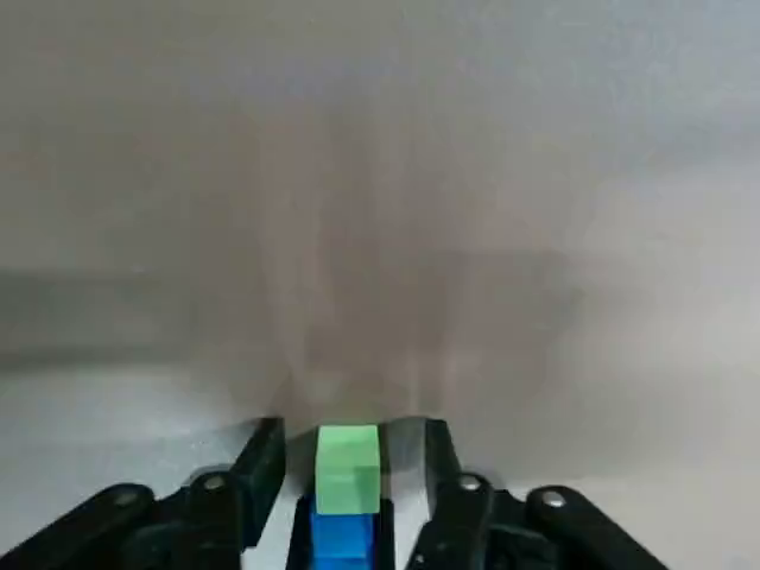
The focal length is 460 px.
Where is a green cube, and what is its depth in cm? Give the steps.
Pixel: (347, 448)
Edges: (348, 425), (348, 513)
Apparent size = 513 - 425 = 88 px
Physical size ≈ 2.7 cm
Depth = focal length * physical size / apparent size = 460 * 2.7 / 88 = 14.1 cm
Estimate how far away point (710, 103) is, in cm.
12.5
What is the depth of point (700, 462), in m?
0.175
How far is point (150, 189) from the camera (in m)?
0.122
